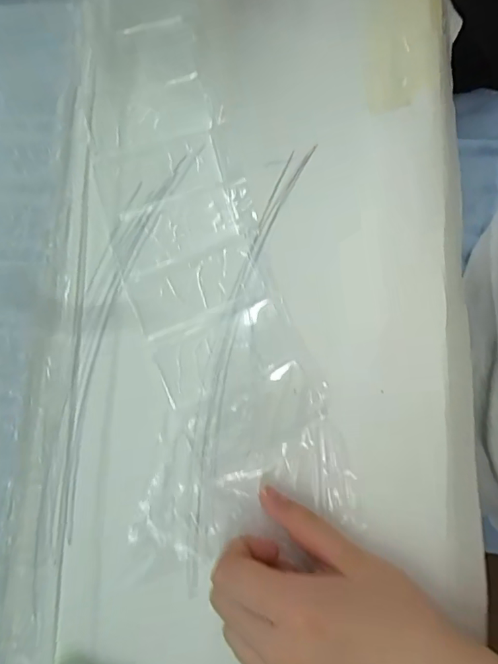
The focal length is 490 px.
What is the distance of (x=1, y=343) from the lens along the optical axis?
0.29 m

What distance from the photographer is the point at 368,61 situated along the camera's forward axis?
32.0 cm

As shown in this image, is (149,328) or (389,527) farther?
(149,328)

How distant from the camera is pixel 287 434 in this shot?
0.29 metres

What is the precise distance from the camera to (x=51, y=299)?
0.30 meters

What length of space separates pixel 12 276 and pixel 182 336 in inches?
4.30

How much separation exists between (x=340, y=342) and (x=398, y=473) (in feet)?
0.27

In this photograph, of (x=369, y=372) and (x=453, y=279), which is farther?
(x=453, y=279)

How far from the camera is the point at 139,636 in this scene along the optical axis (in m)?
0.27

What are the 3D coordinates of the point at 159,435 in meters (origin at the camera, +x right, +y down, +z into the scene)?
(-0.053, 0.062, 0.294)

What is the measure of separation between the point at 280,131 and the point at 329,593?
0.27 metres

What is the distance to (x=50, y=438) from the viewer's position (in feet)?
0.95

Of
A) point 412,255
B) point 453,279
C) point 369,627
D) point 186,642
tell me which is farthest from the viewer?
point 453,279

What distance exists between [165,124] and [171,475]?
22.3 cm

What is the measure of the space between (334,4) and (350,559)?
1.142 feet

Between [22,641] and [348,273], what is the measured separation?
0.910 feet

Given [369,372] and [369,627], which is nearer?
[369,627]

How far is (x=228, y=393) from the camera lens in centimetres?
29.0

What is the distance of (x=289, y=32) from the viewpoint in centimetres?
32.6

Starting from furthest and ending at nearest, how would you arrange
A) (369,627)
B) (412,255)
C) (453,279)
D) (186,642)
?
(453,279), (412,255), (186,642), (369,627)

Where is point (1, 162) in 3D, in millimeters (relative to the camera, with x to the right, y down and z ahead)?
(-155, -106, 300)

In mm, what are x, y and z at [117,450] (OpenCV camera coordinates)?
(-79, 71, 294)

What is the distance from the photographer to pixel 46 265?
30.0cm
